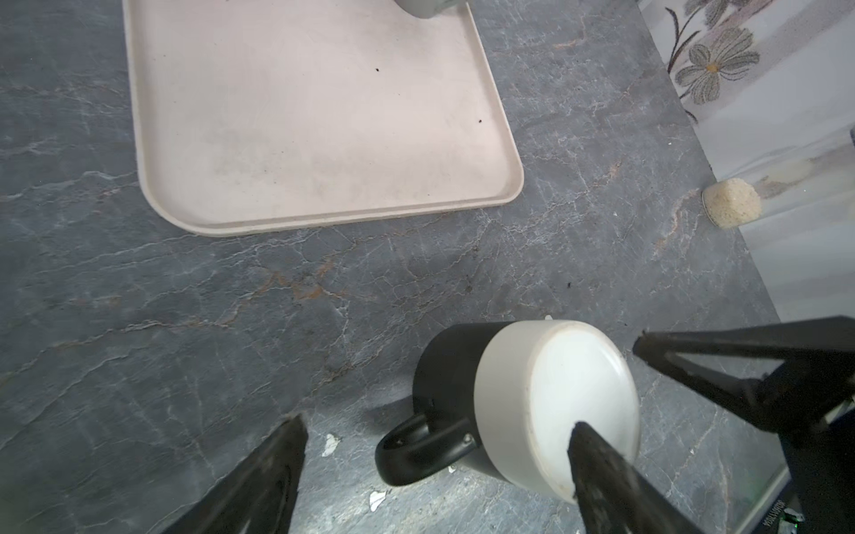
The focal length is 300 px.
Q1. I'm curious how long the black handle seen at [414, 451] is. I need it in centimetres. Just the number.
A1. 4.8

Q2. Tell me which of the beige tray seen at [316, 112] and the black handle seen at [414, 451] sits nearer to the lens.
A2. black handle

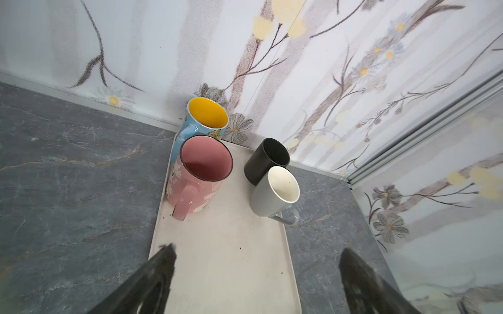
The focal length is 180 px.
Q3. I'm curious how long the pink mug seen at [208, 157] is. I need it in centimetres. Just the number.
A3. 13.4

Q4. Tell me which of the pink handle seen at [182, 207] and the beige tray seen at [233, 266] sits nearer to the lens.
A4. pink handle

